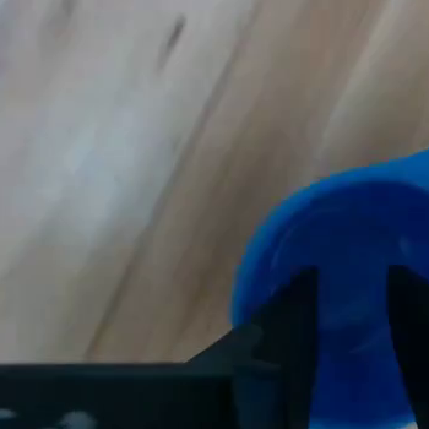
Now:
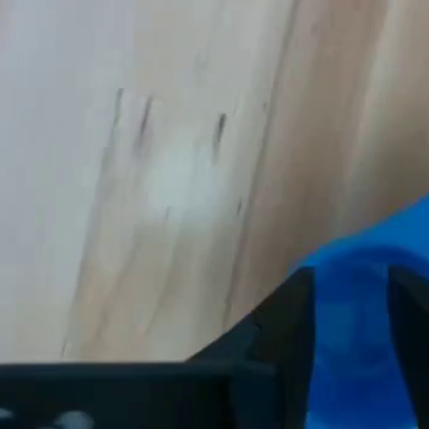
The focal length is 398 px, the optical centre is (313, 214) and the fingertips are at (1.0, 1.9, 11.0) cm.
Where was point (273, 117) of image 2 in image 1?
[246, 44]
